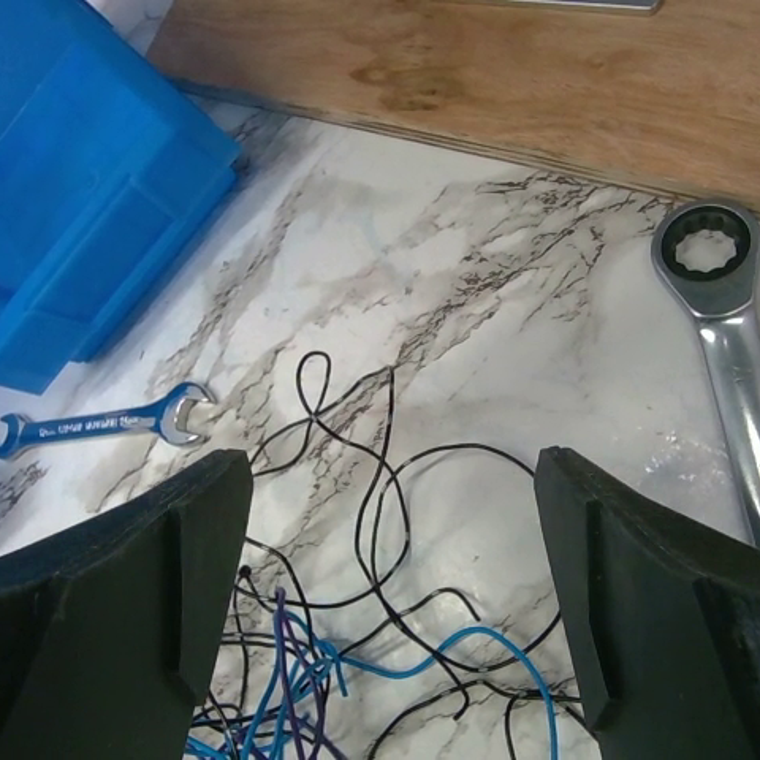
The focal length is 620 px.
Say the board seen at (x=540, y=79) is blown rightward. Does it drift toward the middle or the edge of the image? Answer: the edge
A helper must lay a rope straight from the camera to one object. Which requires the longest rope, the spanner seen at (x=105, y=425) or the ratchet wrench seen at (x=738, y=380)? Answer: the spanner
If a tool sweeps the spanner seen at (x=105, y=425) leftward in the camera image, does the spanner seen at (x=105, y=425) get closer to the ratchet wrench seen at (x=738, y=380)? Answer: no
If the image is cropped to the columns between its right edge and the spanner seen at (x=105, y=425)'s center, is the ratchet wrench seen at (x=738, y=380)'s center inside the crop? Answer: yes
